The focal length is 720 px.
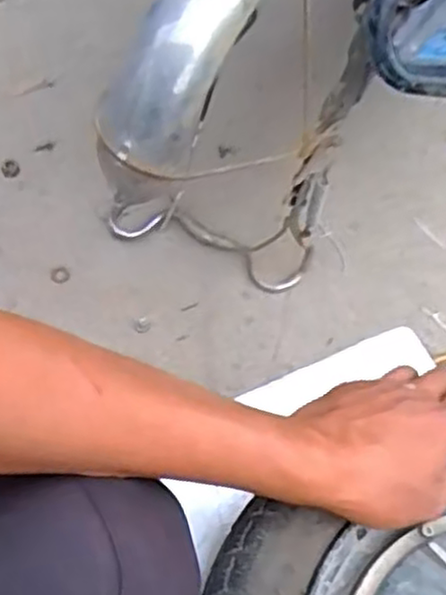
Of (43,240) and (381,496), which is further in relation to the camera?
(43,240)

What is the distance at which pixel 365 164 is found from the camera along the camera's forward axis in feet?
3.446

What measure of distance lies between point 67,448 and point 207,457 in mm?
72

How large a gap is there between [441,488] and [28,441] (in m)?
0.234

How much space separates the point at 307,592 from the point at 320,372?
0.192 meters

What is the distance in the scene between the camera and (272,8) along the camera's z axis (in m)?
0.978

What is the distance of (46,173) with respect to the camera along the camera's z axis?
3.217 feet

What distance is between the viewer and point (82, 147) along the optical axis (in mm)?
1012

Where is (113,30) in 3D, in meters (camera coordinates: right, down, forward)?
(-0.173, -0.404, 1.140)

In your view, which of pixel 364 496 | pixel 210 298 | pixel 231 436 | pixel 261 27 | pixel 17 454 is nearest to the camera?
pixel 17 454

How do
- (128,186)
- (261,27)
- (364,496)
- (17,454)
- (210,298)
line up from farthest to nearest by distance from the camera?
(261,27)
(210,298)
(128,186)
(364,496)
(17,454)

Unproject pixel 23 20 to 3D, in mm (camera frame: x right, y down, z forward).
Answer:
(-325, -442, 1180)

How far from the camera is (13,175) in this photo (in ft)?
3.162

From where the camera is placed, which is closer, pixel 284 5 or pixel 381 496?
pixel 381 496

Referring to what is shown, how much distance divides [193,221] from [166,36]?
354 millimetres

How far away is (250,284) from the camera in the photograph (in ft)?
3.016

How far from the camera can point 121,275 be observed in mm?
888

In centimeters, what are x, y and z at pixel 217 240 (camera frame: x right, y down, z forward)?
(-1.0, -7.1, 94.7)

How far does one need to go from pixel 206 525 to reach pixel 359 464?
0.123 m

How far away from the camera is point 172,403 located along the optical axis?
34.0 centimetres

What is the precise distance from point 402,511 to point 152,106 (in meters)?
0.375

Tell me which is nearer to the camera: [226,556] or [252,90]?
[226,556]

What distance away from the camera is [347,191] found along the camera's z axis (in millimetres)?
1010
